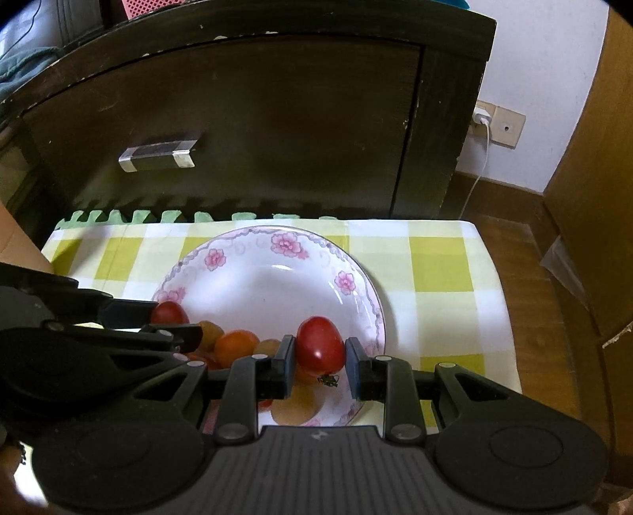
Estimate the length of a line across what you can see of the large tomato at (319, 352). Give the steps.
Physical size ≈ 2.9 cm
Endpoints: (315, 316), (323, 375)
Size in pixels = √((323 − 315)² + (375 − 316)²) = 60 px
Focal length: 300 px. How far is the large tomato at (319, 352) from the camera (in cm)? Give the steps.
Distance = focal length × physical size / size in pixels = 300 × 2.9 / 60 = 14.5 cm
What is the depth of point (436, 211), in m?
0.263
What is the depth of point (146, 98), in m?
0.191
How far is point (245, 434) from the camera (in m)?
0.056
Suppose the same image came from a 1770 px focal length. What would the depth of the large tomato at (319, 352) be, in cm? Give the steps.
Distance = focal length × physical size / size in pixels = 1770 × 2.9 / 60 = 85.5 cm
